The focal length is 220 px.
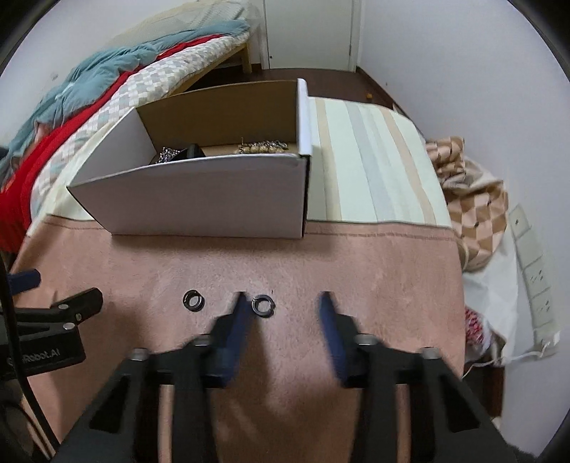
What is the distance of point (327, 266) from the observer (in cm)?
14.2

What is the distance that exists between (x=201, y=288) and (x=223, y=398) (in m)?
0.07

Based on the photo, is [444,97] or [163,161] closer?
[163,161]

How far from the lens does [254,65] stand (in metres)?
1.66

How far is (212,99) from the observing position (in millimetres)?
168

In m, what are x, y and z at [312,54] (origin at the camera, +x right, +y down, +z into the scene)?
(0.279, -1.823, 1.543)

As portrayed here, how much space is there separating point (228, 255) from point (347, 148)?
15.7 cm

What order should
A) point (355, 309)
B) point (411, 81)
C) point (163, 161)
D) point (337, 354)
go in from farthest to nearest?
point (411, 81)
point (163, 161)
point (355, 309)
point (337, 354)

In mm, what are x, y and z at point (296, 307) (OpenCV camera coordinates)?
(8, 40, 129)

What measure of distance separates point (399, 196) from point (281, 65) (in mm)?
2289

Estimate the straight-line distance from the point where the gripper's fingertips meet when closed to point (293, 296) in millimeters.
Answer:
6

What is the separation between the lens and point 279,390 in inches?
4.07

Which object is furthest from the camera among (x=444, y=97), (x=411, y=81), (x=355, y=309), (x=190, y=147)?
(x=411, y=81)

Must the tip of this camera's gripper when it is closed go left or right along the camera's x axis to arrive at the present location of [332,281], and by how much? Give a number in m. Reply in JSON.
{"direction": "right", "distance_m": 0.030}

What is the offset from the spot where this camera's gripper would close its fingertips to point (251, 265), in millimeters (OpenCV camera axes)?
(-22, -21, 15)

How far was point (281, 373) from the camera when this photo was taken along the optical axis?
10.9 centimetres

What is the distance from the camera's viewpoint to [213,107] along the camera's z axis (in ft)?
0.58

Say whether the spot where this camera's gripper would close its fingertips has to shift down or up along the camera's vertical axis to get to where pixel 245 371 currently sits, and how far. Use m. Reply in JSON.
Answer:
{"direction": "down", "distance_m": 0.038}

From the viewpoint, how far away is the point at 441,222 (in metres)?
0.15

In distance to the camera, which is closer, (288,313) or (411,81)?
(288,313)

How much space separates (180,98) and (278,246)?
6.84 inches

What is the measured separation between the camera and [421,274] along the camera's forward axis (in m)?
0.13

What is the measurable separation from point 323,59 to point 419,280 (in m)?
2.35

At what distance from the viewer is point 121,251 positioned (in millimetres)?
153

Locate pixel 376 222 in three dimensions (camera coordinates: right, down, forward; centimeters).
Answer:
(7.1, -1.5, 15.7)

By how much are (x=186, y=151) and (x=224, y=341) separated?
16.9 centimetres
